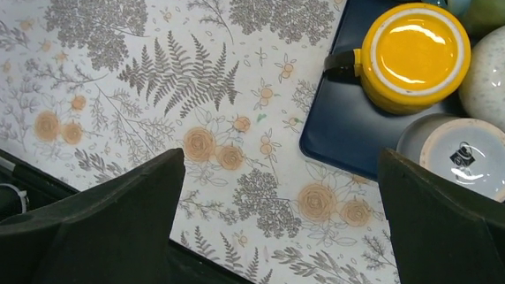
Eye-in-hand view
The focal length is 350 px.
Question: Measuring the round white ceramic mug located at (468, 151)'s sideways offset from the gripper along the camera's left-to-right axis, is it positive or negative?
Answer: positive

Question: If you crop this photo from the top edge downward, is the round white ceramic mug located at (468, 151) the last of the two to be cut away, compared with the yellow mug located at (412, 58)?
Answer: yes

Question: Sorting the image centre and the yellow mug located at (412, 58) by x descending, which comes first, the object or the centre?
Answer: the object

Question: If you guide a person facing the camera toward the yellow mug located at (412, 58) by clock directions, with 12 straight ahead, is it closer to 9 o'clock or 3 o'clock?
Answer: 9 o'clock

